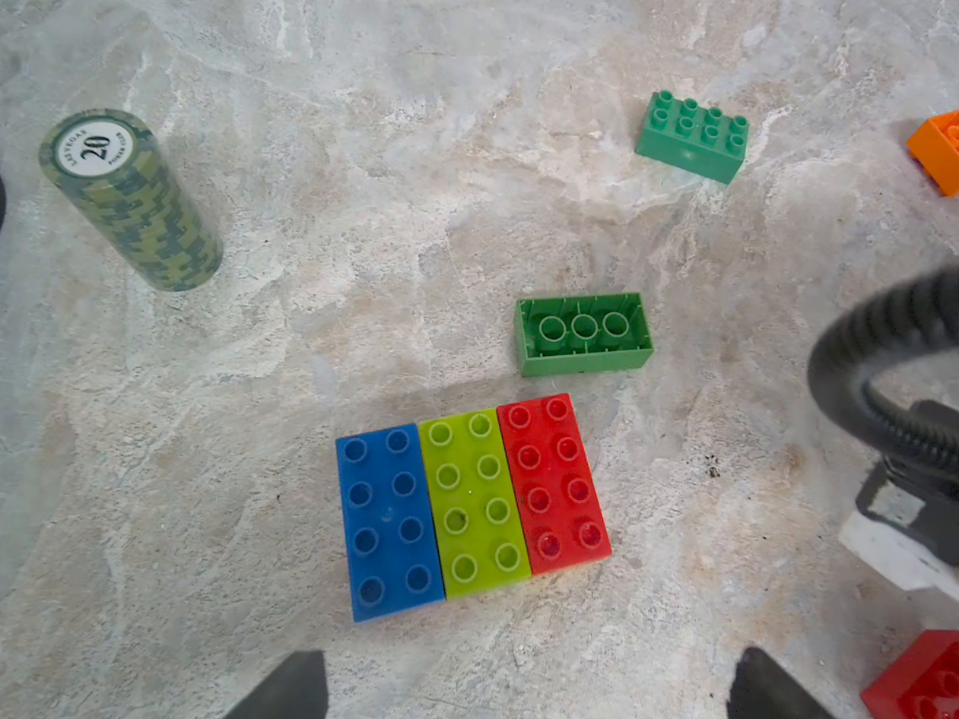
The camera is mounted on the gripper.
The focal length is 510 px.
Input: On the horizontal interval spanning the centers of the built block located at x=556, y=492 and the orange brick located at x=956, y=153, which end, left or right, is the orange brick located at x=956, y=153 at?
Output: Right
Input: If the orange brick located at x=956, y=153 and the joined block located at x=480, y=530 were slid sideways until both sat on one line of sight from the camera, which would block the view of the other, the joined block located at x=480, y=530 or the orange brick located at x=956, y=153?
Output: The joined block
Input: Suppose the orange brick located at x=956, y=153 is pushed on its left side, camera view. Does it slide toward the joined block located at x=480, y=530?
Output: No
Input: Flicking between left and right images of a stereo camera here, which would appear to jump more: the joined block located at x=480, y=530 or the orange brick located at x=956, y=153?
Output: The joined block
